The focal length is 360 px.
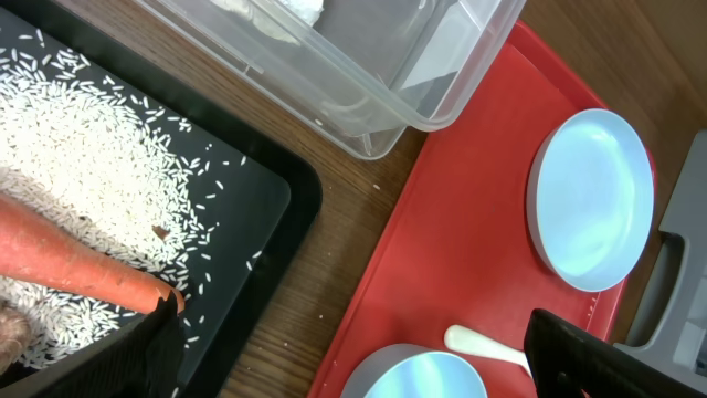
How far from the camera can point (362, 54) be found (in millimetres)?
273

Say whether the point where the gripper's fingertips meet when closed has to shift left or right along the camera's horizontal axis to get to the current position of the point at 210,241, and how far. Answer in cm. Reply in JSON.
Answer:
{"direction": "left", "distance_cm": 9.4}

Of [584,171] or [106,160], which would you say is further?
[584,171]

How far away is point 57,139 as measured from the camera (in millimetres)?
200

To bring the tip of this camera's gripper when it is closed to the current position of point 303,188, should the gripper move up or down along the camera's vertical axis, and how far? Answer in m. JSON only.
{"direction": "up", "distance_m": 0.042}

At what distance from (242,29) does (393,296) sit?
0.22 meters

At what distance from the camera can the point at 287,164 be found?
0.757ft

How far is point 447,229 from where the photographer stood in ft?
1.02

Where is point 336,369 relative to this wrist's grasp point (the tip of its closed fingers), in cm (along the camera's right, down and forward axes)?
(-1.3, 9.5, 17.6)

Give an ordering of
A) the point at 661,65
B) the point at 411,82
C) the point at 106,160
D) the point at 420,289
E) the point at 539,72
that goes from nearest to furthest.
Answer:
1. the point at 106,160
2. the point at 411,82
3. the point at 420,289
4. the point at 539,72
5. the point at 661,65

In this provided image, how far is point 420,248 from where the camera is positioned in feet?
0.98

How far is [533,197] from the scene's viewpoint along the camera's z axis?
0.34 metres

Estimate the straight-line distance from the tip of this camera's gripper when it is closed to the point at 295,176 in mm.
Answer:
158

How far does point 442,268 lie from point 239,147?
192mm

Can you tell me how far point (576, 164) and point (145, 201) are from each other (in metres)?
0.39

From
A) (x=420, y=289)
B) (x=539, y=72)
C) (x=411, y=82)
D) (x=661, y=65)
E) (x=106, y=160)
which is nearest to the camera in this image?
(x=106, y=160)

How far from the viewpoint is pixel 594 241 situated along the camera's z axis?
0.38 meters

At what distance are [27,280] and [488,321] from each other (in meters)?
0.33

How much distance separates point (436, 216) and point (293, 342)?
5.98 inches

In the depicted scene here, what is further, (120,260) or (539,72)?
(539,72)

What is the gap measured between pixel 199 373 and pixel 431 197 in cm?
21.3

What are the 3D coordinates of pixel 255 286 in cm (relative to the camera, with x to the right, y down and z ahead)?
(-6.6, 5.8, 23.9)

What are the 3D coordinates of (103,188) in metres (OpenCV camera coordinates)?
(-0.147, -0.007, 0.208)

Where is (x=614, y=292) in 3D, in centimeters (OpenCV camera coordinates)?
(28.4, 10.1, 38.8)

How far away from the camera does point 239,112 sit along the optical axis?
0.787ft

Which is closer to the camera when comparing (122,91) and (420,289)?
(122,91)

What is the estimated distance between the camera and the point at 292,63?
246mm
